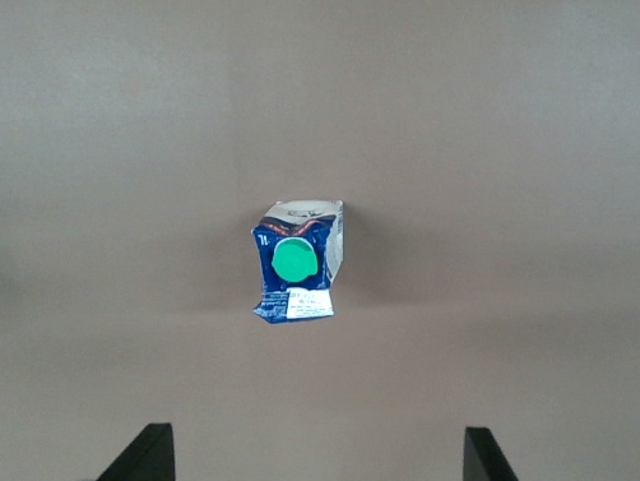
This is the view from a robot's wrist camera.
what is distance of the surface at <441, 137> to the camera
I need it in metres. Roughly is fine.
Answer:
0.54
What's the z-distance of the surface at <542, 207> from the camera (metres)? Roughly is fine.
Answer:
0.54
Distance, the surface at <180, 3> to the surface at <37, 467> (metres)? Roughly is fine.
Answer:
0.59
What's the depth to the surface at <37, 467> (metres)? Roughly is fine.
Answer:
0.65
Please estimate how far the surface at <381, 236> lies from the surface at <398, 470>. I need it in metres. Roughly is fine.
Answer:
0.31
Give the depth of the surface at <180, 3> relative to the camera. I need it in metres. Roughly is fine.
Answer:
0.53
